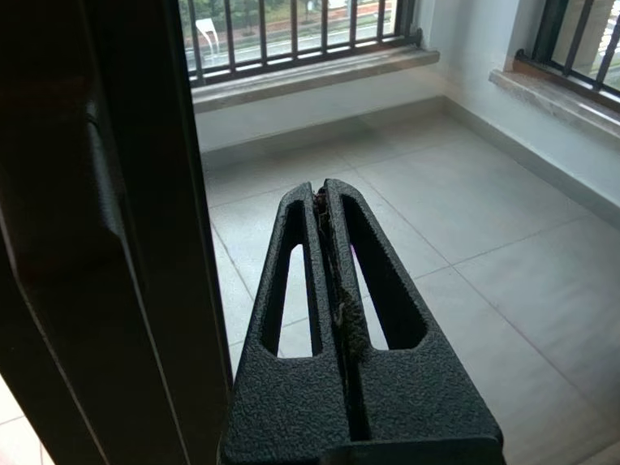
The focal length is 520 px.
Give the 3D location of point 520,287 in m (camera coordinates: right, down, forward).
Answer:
(0.615, 0.163, 1.575)

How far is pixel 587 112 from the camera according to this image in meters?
1.88

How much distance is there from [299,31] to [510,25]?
0.81 m

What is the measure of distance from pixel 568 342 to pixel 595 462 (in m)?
0.33

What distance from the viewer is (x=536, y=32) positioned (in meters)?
2.08

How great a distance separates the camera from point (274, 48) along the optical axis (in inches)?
80.99

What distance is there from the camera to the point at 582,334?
147.5 cm

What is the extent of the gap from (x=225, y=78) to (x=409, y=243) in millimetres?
987

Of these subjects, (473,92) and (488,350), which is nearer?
(488,350)

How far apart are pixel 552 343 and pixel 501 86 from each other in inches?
44.59

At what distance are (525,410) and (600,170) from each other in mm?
1013

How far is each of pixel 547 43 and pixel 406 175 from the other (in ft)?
2.68

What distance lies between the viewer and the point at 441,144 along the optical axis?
82.35 inches

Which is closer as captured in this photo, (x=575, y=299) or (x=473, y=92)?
(x=575, y=299)

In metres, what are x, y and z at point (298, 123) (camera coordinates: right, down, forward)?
(-0.053, -0.433, 2.079)

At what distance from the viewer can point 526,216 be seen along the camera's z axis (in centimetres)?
182.6

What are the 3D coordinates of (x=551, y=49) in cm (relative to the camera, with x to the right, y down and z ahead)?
(95.4, -72.8, 208.9)

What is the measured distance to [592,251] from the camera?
1727mm

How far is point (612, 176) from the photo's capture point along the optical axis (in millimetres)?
1847

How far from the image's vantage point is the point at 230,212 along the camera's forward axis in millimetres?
1799
